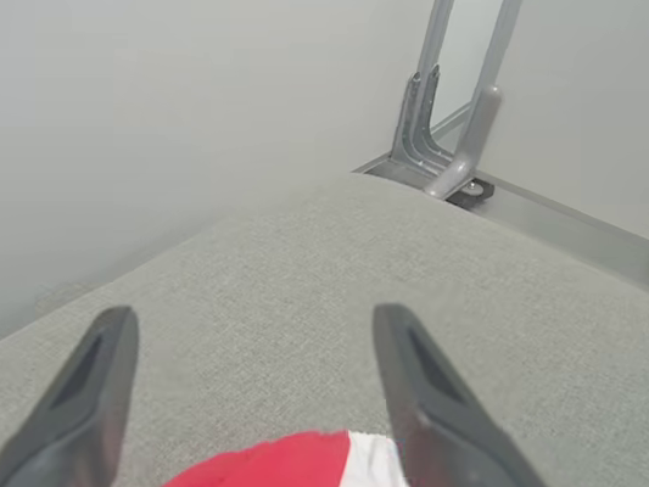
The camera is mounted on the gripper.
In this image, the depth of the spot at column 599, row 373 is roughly 41 centimetres.
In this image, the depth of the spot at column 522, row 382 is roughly 39 centimetres.
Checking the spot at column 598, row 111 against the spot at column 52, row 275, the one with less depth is the spot at column 52, row 275.
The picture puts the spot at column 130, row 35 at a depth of 63 centimetres.
